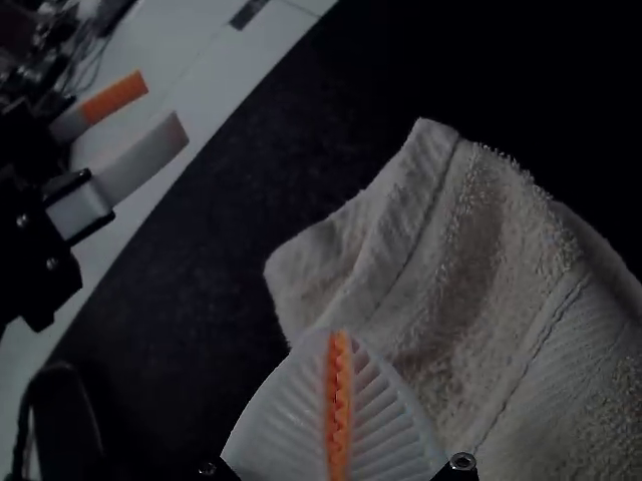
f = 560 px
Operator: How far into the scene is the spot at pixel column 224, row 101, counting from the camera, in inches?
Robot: I'd say 18.2 inches.
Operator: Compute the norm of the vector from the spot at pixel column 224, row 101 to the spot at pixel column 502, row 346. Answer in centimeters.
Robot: ~38.1 centimeters
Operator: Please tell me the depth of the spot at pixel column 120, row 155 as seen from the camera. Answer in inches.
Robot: Approximately 6.8 inches.
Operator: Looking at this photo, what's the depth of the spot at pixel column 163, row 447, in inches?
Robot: 11.6 inches or so.
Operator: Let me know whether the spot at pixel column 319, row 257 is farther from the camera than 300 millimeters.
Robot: Nope
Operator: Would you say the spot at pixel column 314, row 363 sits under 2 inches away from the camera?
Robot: Nope
